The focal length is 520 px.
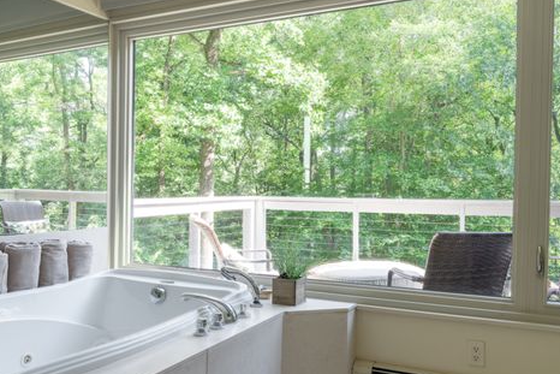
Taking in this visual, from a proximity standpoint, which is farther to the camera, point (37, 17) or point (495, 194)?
point (37, 17)

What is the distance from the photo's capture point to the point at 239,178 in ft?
10.4

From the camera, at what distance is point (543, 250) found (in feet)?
7.48

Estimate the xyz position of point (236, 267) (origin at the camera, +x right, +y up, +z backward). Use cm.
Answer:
(-26, -47, -304)

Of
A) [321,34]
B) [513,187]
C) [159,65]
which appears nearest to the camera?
[513,187]

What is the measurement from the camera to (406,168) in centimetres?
265

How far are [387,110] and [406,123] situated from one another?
12cm

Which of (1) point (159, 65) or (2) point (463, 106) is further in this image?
(1) point (159, 65)

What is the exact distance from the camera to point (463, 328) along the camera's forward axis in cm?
240

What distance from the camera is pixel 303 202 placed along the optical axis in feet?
9.76

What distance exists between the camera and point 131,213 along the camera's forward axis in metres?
3.42

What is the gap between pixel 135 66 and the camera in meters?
3.42

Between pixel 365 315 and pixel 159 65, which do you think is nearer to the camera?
pixel 365 315

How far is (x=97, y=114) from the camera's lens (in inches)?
131

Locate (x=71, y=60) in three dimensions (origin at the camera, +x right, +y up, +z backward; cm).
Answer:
(-132, 80, -323)

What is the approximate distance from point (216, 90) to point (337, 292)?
1462 millimetres

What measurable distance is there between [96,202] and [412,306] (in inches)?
81.6

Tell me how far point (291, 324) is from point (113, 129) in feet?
5.92

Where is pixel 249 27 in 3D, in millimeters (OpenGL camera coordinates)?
(-184, 957, -3070)

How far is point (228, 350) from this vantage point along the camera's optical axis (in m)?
1.95

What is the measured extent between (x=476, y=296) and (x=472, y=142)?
73 cm

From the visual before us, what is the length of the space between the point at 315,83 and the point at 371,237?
0.90m

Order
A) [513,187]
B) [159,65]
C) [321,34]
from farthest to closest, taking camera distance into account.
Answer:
1. [159,65]
2. [321,34]
3. [513,187]
